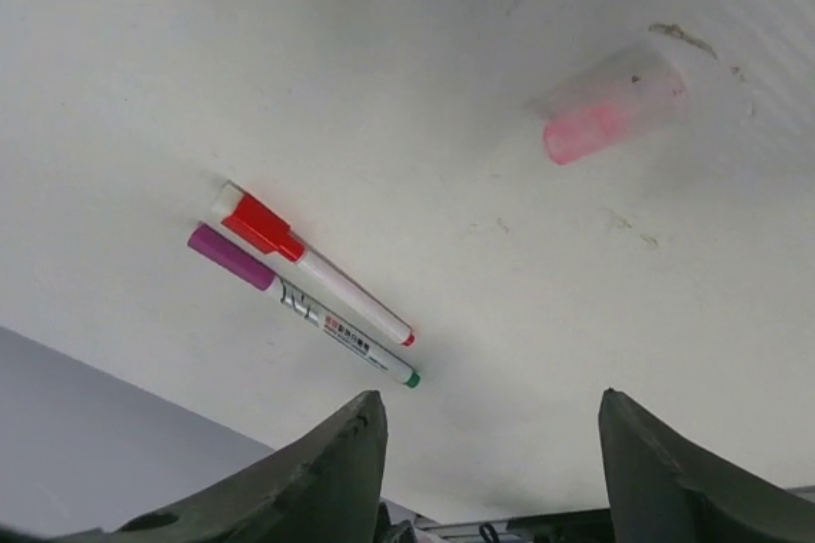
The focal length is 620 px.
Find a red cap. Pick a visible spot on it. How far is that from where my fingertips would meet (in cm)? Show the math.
Where the fingertips would meet: pixel (496, 402), depth ≈ 14.9 cm
Red cap: pixel (253, 222), depth ≈ 25.4 cm
Forward = object depth - fingertip depth = 25.4 - 14.9 = 10.5 cm
Right of the fingertips ≈ -10.1 cm
Down from the fingertips ≈ -6.2 cm
Total distance = √(forward² + right² + down²) = √(10.5² + (-10.1)² + (-6.2)²) = 15.8 cm
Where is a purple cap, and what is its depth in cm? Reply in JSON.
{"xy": [212, 245], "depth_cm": 28.5}
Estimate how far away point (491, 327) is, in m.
0.287
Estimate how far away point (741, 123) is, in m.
0.158
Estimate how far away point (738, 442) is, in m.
0.312
